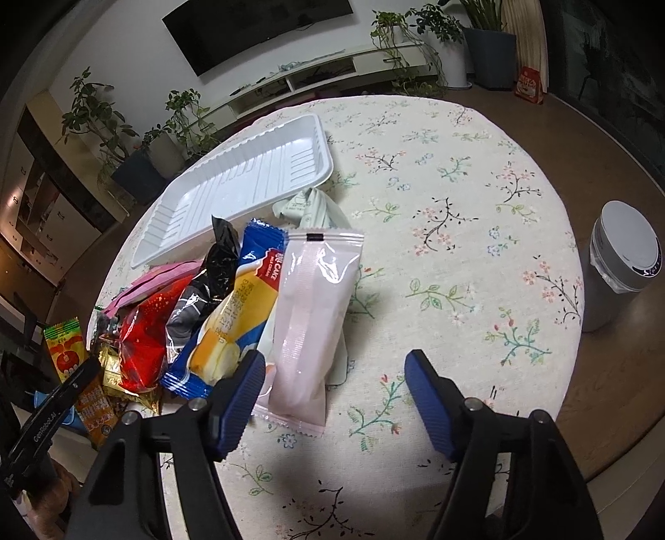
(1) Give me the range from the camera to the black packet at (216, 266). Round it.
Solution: Its depth is about 17 cm.
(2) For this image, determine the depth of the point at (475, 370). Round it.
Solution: Roughly 11 cm.
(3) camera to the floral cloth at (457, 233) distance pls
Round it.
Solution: 16 cm.
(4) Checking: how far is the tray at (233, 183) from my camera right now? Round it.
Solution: Its depth is about 33 cm.
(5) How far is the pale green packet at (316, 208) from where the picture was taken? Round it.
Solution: Roughly 16 cm from the viewpoint.
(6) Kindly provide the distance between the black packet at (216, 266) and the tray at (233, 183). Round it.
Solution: I'd say 22 cm.
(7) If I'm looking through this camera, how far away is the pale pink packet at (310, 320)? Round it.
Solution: Depth: 13 cm.
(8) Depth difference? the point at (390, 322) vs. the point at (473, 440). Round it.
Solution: Approximately 9 cm.
